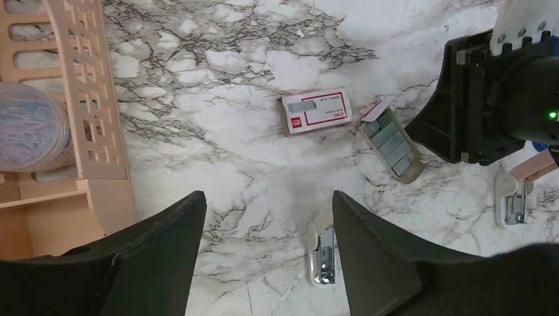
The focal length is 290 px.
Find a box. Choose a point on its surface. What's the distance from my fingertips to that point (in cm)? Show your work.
Where the fingertips would meet: pixel (268, 197), depth ≈ 14.9 cm
Box: pixel (317, 110), depth ≈ 27.9 cm
Forward = object depth - fingertip depth = 27.9 - 14.9 = 13.0 cm
Right of the fingertips ≈ 4.2 cm
Down from the fingertips ≈ -6.9 cm
Distance = √(forward² + right² + down²) = √(13.0² + 4.2² + (-6.9)²) = 15.3 cm
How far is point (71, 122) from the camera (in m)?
0.165
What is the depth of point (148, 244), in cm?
8.3
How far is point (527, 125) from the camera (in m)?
0.187
